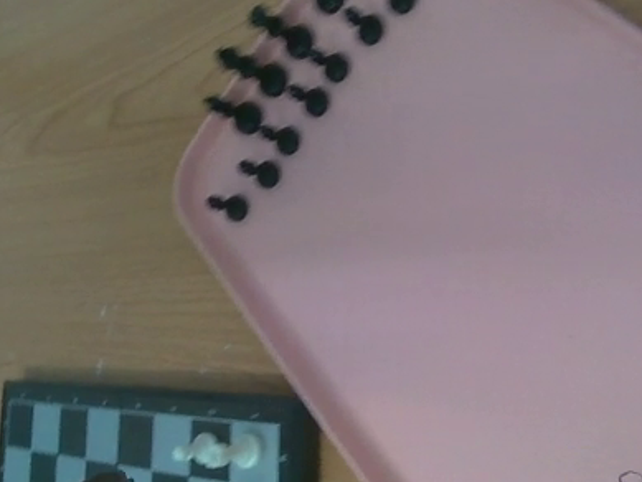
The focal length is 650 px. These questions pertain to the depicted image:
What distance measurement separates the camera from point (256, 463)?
12.89 inches

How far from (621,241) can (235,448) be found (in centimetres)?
20.9

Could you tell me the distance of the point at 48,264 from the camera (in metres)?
0.50

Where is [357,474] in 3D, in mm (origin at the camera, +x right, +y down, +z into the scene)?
(17, 108, 293)

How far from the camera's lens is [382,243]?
321 millimetres

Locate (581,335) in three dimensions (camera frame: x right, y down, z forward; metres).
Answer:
(0.107, 0.039, 0.255)

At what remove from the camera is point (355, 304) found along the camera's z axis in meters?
0.32

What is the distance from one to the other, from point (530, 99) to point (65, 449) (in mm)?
359

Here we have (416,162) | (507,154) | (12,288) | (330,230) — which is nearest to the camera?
(507,154)

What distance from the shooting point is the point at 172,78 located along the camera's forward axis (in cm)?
44.3

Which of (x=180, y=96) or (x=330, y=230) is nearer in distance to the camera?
(x=330, y=230)

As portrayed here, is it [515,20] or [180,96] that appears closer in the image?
[515,20]

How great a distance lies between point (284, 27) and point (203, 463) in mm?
239

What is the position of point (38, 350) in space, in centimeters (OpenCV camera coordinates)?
(-21.0, 8.3, 49.3)

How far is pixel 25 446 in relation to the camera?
0.46 meters

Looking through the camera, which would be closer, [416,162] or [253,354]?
[416,162]

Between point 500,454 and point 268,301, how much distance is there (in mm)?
151

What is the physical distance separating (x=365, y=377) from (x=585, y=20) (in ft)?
0.62

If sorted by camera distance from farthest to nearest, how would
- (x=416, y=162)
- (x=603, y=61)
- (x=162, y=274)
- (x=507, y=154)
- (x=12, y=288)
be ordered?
1. (x=12, y=288)
2. (x=162, y=274)
3. (x=416, y=162)
4. (x=507, y=154)
5. (x=603, y=61)

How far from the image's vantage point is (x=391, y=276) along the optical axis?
1.030 feet

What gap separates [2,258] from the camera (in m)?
0.54

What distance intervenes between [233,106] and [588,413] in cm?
24.8

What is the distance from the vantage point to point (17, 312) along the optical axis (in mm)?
519
